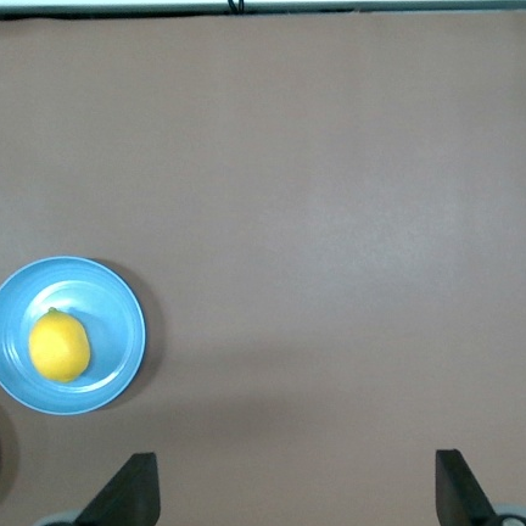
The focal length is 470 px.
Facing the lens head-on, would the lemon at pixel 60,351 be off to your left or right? Right.
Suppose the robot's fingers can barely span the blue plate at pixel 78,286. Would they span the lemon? Yes.
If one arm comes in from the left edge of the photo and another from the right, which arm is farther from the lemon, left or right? Right.
